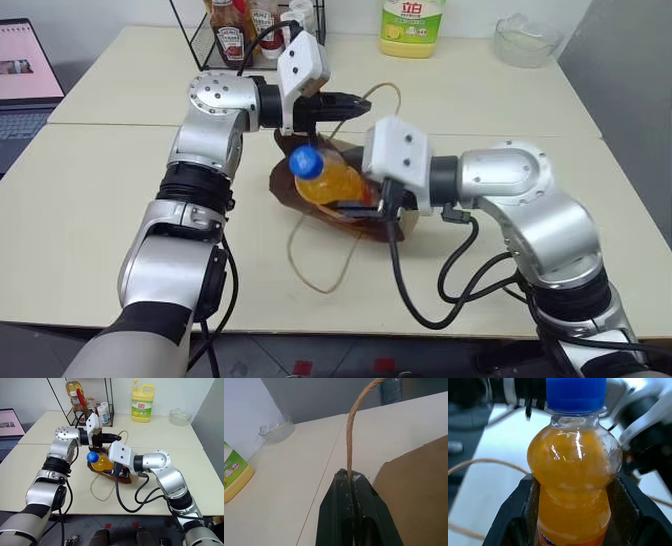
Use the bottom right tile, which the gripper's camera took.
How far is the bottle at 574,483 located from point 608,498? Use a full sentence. Point 608,498 lies at a distance from the bottle at 574,483 of about 3.4 centimetres.
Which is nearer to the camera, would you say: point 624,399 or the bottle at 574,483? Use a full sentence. The nearer to the camera, of point 624,399 and the bottle at 574,483, is the bottle at 574,483.
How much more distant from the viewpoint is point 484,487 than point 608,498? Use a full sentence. Seen from the camera, point 484,487 lies further off than point 608,498 by about 16.5 centimetres.
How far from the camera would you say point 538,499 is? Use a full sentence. The depth of point 538,499 is 8.7 centimetres.
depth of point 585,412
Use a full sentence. The distance from the camera to point 585,412 is 6.6 centimetres.
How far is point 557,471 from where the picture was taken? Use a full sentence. Looking through the camera, point 557,471 is about 7.2 centimetres away.
